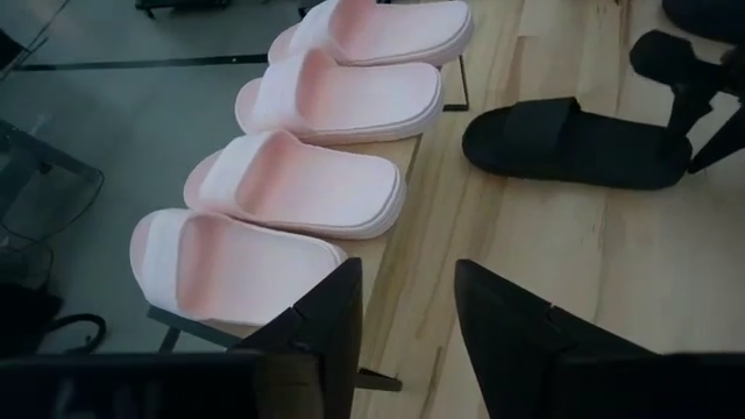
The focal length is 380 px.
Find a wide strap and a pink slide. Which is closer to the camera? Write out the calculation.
Wide strap: pixel (158, 281), depth: about 31.2 cm
Pink slide: pixel (277, 182), depth: about 36.2 cm
Compare the depths: 31.2 < 36.2
Closer to the camera: wide strap
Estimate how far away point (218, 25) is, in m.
2.572
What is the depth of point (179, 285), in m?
0.310
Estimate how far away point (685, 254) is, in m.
0.375
